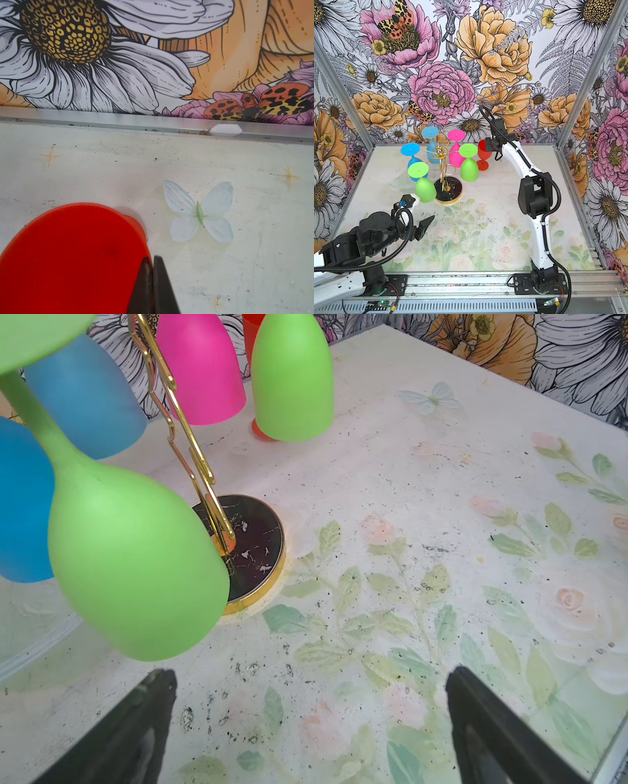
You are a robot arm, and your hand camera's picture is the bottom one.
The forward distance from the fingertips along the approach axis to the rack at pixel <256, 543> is 27.4 cm.
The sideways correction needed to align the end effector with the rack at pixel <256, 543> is 6.3 cm to the left.
